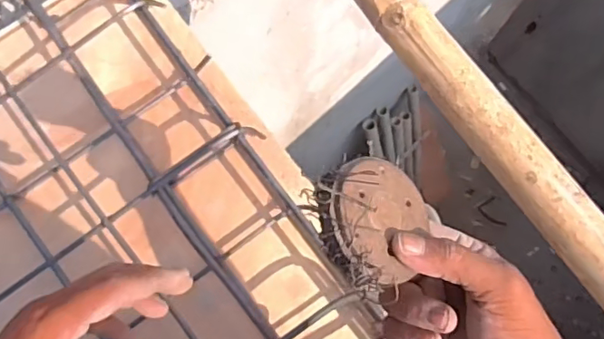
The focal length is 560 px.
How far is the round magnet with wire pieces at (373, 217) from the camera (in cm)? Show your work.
Edge pixels: (380, 158), (380, 284)
Real size: about 6.8 cm
Size in the image = 284 - 158 = 126 px
Distance from the camera = focal length * real size / size in the image = 560 * 6.8 / 126 = 30.2 cm
